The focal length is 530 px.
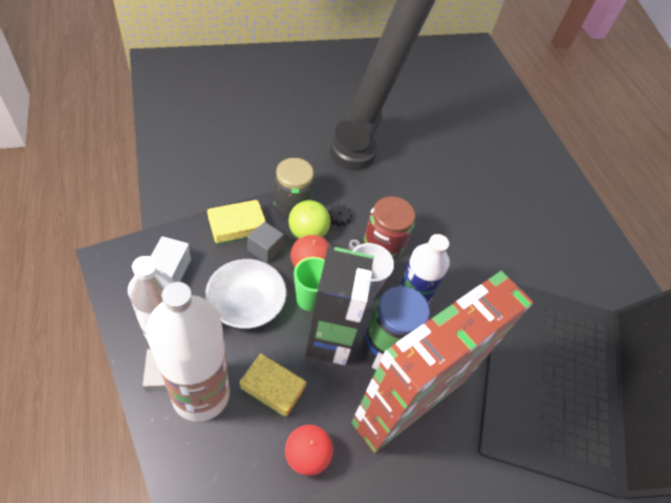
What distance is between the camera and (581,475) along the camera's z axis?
82.2 centimetres

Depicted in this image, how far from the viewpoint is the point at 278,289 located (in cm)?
93.5

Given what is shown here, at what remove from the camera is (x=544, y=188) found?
1.189 m

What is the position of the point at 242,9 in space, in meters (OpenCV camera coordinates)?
(-0.224, -0.583, 1.282)

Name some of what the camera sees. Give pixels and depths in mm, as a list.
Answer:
- sponge (235, 221): 992 mm
- bottle (427, 267): 872 mm
- gear (340, 215): 1054 mm

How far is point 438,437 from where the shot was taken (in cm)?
84.1

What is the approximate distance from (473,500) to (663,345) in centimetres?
40.7

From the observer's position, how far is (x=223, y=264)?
0.974 meters

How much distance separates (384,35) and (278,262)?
44.2 centimetres

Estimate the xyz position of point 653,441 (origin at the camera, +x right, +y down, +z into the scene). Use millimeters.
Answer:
(484, 290, 809)

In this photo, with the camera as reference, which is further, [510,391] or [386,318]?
[510,391]

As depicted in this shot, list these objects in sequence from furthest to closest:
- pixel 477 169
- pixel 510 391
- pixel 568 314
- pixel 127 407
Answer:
1. pixel 477 169
2. pixel 568 314
3. pixel 510 391
4. pixel 127 407

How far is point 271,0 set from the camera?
4.201 ft

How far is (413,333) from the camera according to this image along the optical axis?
0.628 m

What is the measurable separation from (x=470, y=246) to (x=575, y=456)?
418 millimetres

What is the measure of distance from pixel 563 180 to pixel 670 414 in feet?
1.883

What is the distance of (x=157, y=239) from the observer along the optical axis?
38.87 inches

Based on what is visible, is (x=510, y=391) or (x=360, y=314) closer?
(x=360, y=314)
